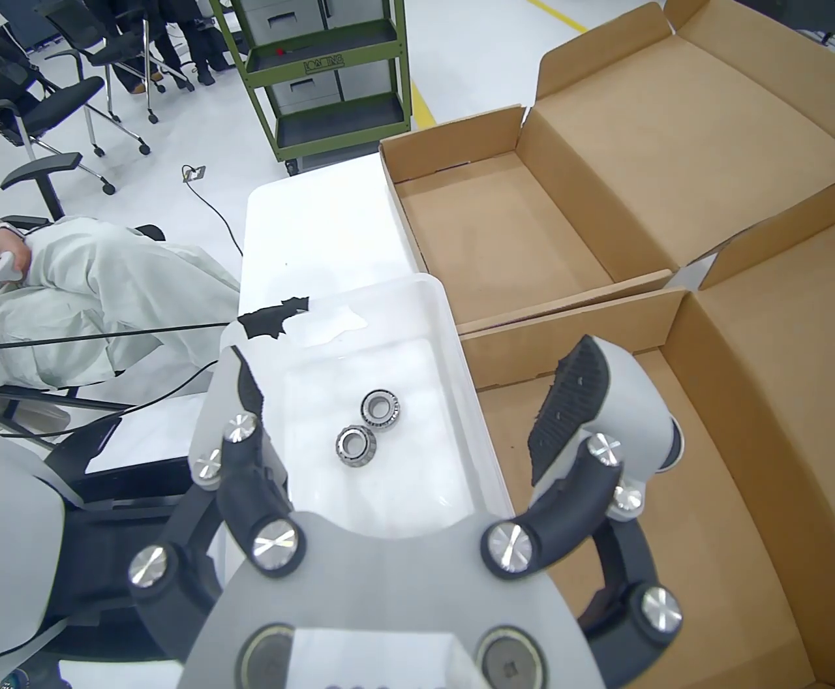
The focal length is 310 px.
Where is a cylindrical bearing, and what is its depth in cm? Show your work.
Pixel: (355, 441)
Endpoints: (356, 425), (356, 467)
Span in the image = 467 - 425 = 42 px
Physical span ≈ 3.7 cm
Distance from the camera = focal length · physical span / span in the image = 310 · 3.7 / 42 = 27.3 cm
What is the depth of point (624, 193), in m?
0.309
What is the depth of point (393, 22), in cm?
116.2
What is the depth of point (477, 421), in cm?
20.2
